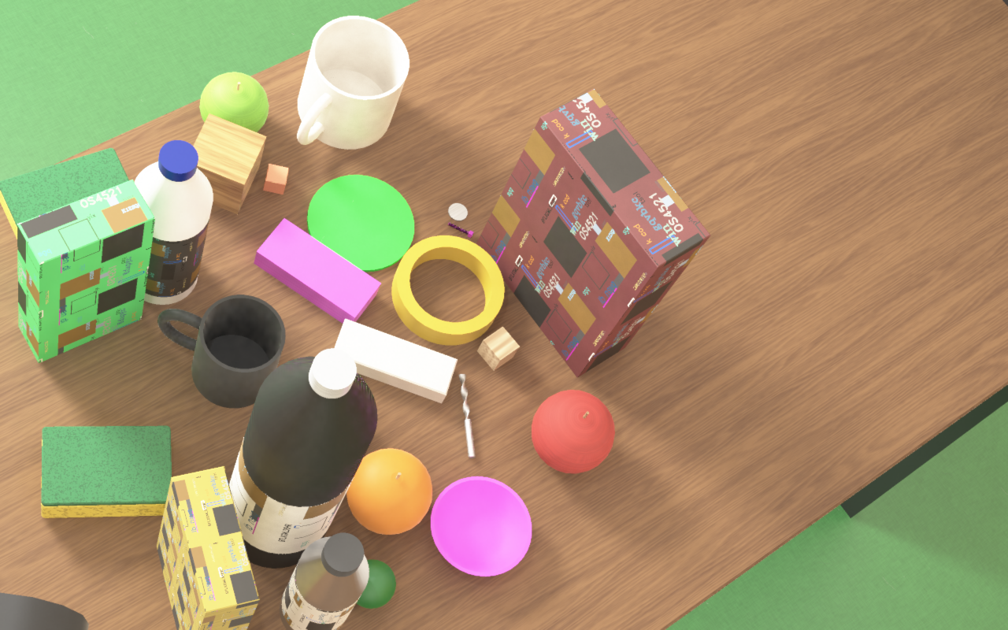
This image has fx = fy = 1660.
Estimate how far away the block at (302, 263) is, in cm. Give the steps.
Real size ≈ 10.7 cm
Opposite edges: (266, 239), (366, 306)
Size in the image = √((366 - 266)² + (306 - 239)²) = 120 px
Depth = focal length × real size / size in the image = 1660 × 10.7 / 120 = 148.0 cm
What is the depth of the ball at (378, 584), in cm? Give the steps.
Real size ≈ 3.7 cm
Opposite edges: (372, 608), (384, 563)
Size in the image = √((384 - 372)² + (608 - 563)²) = 47 px
Depth = focal length × real size / size in the image = 1660 × 3.7 / 47 = 130.7 cm
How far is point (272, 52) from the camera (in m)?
2.663
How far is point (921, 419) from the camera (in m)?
1.587
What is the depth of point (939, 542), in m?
2.582
